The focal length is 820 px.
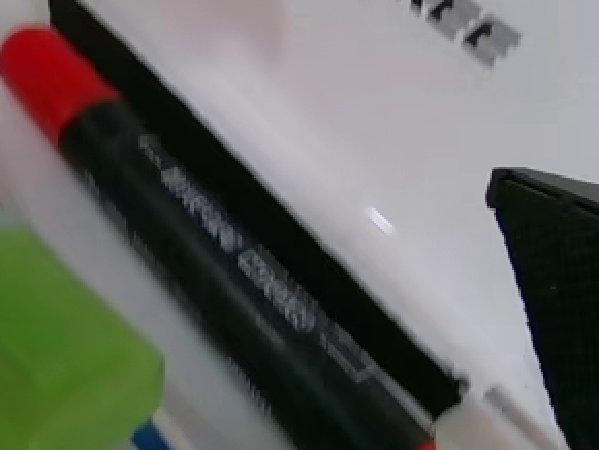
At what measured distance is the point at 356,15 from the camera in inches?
6.23

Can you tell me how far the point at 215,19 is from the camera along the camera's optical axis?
6.87 inches

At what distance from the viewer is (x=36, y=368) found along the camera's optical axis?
11.4 centimetres

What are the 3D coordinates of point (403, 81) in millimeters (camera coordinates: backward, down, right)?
(-155, -27, 19)

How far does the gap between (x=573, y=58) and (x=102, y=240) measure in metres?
0.092

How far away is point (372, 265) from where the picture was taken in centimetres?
16.0

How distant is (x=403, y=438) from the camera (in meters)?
0.140

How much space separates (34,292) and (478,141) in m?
0.080

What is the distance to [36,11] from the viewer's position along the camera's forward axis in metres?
0.197

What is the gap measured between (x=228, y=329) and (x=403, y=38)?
6.2 centimetres

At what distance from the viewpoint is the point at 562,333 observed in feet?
0.306

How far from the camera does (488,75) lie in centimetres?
14.7

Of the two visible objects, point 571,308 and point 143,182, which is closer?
point 571,308

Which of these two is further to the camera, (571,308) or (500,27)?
(500,27)

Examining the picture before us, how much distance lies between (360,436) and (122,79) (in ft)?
0.300

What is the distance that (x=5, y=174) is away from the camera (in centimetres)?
16.6

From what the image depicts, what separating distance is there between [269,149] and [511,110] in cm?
4.8

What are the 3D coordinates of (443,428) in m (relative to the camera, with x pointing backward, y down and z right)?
(-0.153, 0.036, 0.024)

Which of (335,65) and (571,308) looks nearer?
(571,308)

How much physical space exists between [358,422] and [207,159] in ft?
0.198

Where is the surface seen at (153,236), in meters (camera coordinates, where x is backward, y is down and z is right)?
(-0.158, 0.002, -0.028)
